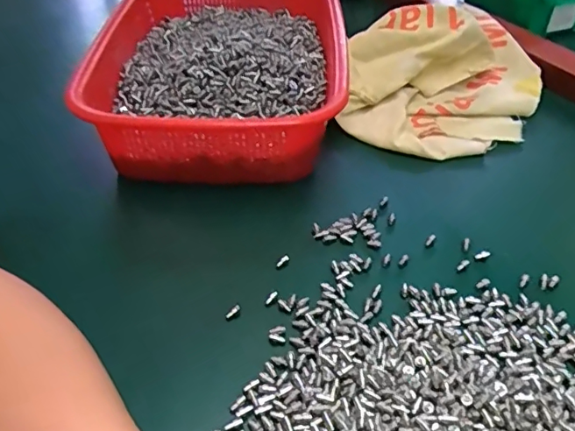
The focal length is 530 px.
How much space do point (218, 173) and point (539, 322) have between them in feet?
0.794

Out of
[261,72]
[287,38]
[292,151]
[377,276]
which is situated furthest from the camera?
[287,38]

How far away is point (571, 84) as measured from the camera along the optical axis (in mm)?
502

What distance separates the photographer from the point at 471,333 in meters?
0.314

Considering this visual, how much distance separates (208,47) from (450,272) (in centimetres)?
26.6

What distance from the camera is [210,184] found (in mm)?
415

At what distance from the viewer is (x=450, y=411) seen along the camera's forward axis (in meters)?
0.267

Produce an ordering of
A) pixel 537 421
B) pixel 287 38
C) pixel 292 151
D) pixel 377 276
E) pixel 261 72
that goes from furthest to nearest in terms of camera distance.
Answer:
pixel 287 38, pixel 261 72, pixel 292 151, pixel 377 276, pixel 537 421

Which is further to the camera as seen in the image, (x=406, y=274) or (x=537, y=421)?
(x=406, y=274)

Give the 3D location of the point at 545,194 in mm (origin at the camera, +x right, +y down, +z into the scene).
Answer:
(199, -16, 408)

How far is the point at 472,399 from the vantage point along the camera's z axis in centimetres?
27.4

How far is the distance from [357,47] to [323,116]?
0.161 meters

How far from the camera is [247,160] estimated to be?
397 millimetres

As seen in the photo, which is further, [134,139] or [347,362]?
[134,139]

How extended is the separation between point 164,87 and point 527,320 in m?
0.319

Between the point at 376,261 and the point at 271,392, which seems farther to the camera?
the point at 376,261

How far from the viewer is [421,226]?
0.382 meters

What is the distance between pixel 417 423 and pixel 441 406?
0.016 meters

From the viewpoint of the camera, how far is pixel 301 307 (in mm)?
331

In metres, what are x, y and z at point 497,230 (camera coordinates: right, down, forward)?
(0.151, 0.011, 0.381)

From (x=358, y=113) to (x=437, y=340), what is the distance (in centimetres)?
24.2

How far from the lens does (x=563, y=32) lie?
2.033ft

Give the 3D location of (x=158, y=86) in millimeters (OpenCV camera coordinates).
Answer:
(-107, -107, 439)
